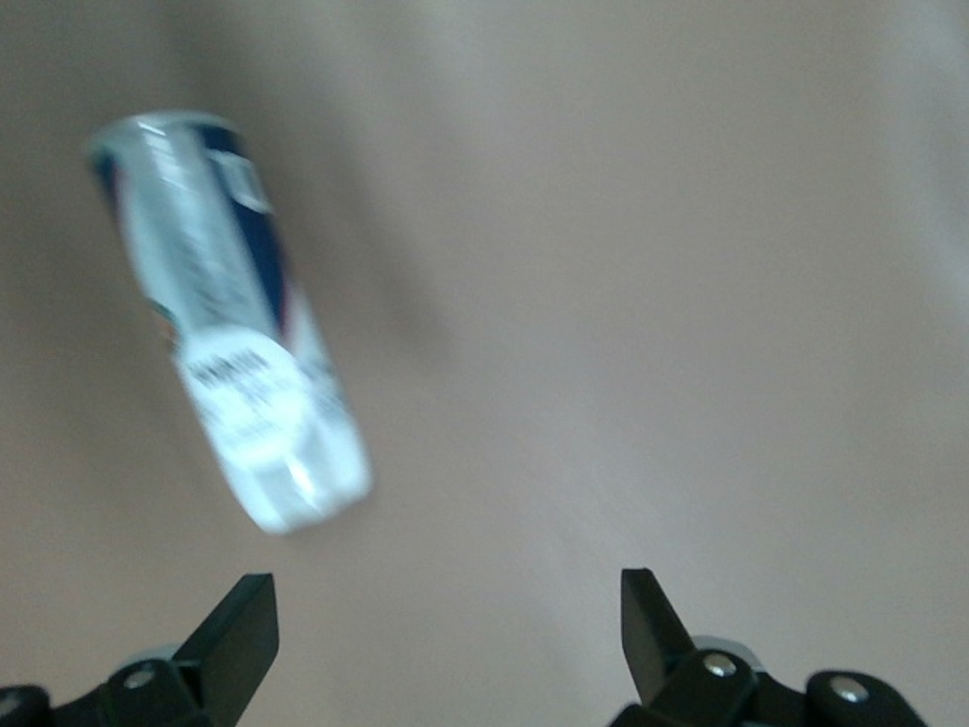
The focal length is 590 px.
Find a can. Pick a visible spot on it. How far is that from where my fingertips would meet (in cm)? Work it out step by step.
Where the fingertips would meet: pixel (449, 579), depth: about 16.4 cm
Can: pixel (190, 205), depth: about 27.1 cm
Forward = object depth - fingertip depth = 27.1 - 16.4 = 10.7 cm
Right of the fingertips: about -12.8 cm
Down from the fingertips: about -13.5 cm
Total distance = sqrt(forward^2 + right^2 + down^2) = sqrt(10.7^2 + (-12.8)^2 + (-13.5)^2) = 21.5 cm
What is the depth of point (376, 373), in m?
0.36
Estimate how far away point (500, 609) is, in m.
0.38
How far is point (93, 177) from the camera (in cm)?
33.4
